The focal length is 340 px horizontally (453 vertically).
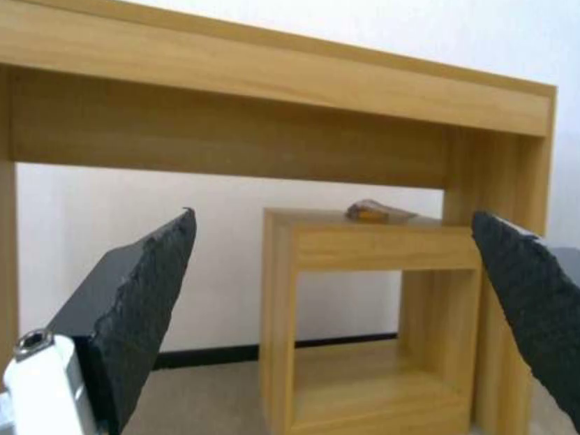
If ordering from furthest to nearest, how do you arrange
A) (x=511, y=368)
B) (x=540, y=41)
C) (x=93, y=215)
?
(x=540, y=41) > (x=93, y=215) > (x=511, y=368)

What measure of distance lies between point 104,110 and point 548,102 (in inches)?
46.26

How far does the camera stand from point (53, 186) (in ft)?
3.887

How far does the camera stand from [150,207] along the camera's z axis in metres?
1.271

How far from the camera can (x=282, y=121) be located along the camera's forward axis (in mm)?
1048

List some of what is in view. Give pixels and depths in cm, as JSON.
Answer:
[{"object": "wooden stand", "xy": [370, 328], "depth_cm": 153.0}, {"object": "bench", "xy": [252, 70], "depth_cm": 66.8}]

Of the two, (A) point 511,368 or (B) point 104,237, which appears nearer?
(A) point 511,368

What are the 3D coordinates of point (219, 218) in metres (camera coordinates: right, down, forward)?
(-0.273, 0.004, 1.341)

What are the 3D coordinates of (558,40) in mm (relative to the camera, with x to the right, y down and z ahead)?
(1392, -687, 1679)

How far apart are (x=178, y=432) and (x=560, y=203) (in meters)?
2.038

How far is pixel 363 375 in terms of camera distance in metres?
1.143

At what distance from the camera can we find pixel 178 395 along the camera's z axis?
1186 millimetres

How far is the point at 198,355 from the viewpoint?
1.356 metres

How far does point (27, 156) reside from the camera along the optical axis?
89.6cm

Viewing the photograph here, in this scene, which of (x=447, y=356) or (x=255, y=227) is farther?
(x=255, y=227)

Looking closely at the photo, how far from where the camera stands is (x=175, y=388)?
121.8 cm

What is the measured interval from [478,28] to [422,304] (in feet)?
3.410

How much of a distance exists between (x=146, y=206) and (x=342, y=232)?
2.530ft
